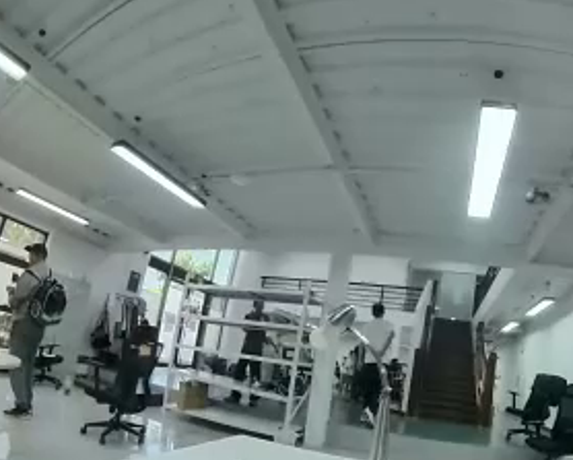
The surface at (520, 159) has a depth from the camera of 2.11 meters.
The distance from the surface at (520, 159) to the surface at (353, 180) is 1.53 meters.
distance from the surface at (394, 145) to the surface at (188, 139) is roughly 1.93 meters
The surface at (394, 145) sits 2.57 meters from the camera.
